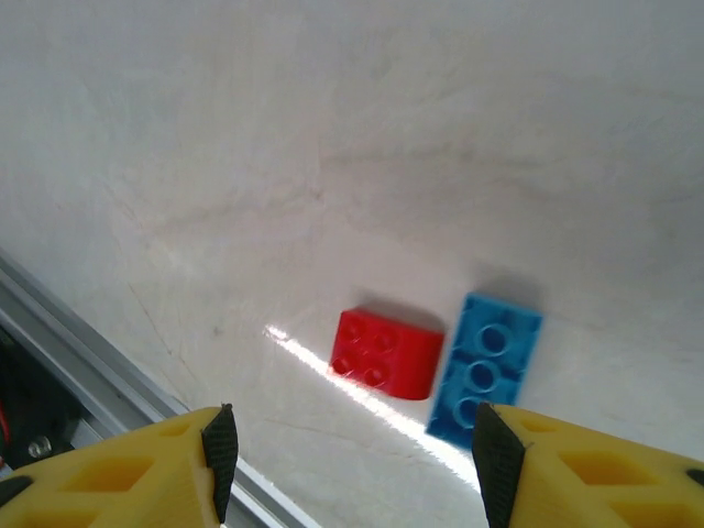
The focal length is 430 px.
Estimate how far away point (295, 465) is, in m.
0.233
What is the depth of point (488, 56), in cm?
19.8
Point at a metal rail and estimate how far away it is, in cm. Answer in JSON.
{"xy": [121, 400], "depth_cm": 27.8}
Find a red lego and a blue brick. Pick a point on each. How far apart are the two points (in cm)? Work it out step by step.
Red lego: pixel (387, 354), depth ~ 19.7 cm
Blue brick: pixel (495, 341), depth ~ 17.8 cm
Gap in the image plane ~ 4.4 cm
Depth gap = 19.7 - 17.8 = 1.9 cm
Distance = sqrt(gap in the image plane**2 + depth gap**2) = sqrt(4.4**2 + 1.9**2) = 4.8 cm
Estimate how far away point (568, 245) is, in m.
0.186
